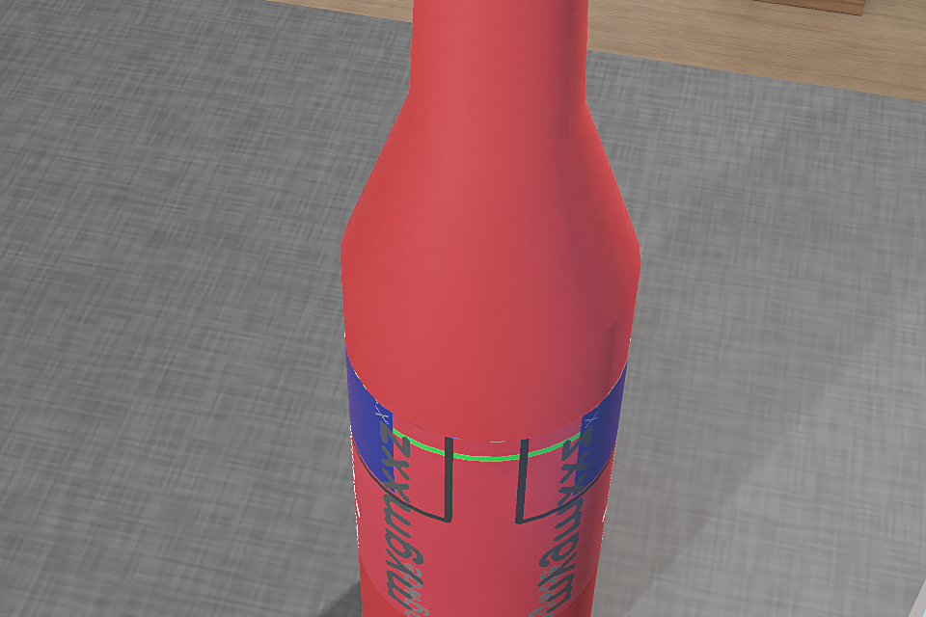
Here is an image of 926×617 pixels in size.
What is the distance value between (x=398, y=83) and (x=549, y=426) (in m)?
0.275

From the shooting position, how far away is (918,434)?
1.504ft

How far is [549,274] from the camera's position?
0.939 feet

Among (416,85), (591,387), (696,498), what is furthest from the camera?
(696,498)

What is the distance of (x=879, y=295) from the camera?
49.5 cm

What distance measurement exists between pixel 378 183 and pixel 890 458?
0.726 ft

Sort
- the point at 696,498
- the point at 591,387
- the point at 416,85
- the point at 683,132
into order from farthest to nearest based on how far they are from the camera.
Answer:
the point at 683,132 > the point at 696,498 > the point at 591,387 > the point at 416,85

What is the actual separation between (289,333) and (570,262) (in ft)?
0.680

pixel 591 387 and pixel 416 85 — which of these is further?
pixel 591 387

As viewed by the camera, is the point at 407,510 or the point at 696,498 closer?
the point at 407,510

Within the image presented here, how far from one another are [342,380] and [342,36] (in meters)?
0.165

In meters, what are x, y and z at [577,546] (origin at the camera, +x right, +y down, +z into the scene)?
(0.026, 0.054, 0.353)

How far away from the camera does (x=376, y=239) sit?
0.966 feet

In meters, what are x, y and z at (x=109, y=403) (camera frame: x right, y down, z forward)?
(-0.104, 0.028, 0.461)

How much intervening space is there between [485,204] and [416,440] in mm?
61

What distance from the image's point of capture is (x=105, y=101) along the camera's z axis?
55.2 cm

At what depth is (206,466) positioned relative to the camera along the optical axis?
44.7 centimetres

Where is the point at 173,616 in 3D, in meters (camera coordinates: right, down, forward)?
(-0.076, 0.081, 0.414)

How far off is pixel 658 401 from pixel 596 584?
67 mm

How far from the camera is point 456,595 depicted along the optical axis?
35.3cm

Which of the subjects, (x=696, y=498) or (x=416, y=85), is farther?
(x=696, y=498)

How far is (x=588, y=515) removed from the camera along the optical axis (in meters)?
0.348

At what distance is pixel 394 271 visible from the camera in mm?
292
